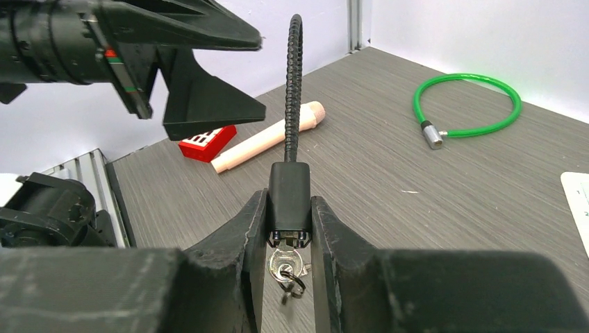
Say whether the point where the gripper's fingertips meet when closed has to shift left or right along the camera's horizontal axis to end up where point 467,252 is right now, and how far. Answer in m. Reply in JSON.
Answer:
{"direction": "right", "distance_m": 0.023}

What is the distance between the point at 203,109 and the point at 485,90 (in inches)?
23.57

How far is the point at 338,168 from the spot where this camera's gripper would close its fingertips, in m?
0.360

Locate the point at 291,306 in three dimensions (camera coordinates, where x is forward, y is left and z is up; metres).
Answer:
(0.349, 0.006, -0.162)

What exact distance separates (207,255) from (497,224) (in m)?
0.427

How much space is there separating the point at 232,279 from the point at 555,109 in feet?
2.274

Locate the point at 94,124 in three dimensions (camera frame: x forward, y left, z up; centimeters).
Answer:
(61.8, 42.0, 8.9)

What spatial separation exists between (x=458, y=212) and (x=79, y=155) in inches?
28.51

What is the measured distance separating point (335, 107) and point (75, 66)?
49.5cm

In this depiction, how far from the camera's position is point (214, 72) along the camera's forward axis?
27.82 inches

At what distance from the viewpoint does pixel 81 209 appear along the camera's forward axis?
0.357 meters

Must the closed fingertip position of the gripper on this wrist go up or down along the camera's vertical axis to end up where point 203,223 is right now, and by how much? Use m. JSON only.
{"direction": "down", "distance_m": 0.069}

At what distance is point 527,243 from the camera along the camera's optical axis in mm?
364

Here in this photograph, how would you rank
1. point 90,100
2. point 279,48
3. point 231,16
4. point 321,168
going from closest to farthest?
1. point 231,16
2. point 321,168
3. point 90,100
4. point 279,48

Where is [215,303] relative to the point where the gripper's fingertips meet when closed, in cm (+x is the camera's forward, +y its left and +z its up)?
(-9.6, 1.1, -0.7)

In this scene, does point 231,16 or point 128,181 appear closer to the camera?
point 231,16

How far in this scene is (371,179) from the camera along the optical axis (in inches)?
18.67

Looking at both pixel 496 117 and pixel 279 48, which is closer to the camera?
pixel 496 117

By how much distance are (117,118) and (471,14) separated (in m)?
0.759

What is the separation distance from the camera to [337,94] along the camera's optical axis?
26.55 inches

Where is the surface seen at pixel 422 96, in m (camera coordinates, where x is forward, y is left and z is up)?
(0.617, -0.261, 0.146)

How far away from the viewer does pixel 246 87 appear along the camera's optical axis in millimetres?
777

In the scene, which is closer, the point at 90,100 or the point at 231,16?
the point at 231,16

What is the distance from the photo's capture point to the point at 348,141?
55.0cm

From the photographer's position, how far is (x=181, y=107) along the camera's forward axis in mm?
226

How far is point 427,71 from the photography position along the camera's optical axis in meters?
0.690

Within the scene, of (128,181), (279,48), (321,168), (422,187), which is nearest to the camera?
(422,187)
